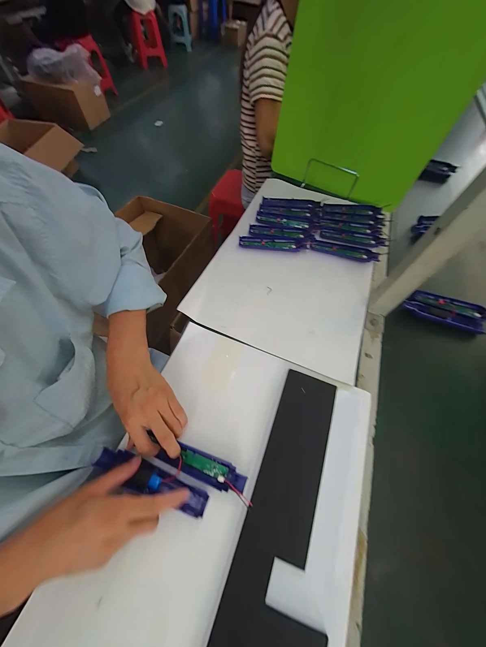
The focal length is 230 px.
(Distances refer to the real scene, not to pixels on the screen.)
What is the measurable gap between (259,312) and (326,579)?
40.5 centimetres

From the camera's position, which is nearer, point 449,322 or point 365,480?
point 365,480

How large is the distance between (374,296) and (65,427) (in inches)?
23.37

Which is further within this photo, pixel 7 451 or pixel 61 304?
pixel 61 304

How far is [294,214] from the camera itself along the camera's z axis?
0.633m

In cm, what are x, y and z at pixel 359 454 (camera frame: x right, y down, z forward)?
(18.8, 21.3, 36.9)

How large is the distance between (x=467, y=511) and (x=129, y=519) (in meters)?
0.523

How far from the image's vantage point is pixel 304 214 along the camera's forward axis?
2.082ft

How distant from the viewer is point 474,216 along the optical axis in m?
0.304

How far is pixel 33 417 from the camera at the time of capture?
0.246 meters

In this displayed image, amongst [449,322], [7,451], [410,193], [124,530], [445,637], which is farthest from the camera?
[410,193]

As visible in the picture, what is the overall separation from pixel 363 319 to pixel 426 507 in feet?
1.137

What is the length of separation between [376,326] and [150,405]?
0.467 meters

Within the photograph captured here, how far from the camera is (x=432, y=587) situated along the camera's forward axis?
32.7 cm

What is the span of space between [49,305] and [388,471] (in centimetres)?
60.6

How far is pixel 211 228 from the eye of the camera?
3.164 feet

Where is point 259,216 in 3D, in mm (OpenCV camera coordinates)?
(43, -290, 617)

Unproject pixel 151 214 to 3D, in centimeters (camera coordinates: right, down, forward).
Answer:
(-43.0, -51.6, 107.6)

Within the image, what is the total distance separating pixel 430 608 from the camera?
312 mm

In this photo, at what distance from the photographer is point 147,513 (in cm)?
27.5

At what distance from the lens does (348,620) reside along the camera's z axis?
0.921 ft

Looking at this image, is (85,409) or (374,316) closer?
(85,409)

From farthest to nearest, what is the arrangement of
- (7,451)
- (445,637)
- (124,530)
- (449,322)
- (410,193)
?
1. (410,193)
2. (449,322)
3. (445,637)
4. (124,530)
5. (7,451)
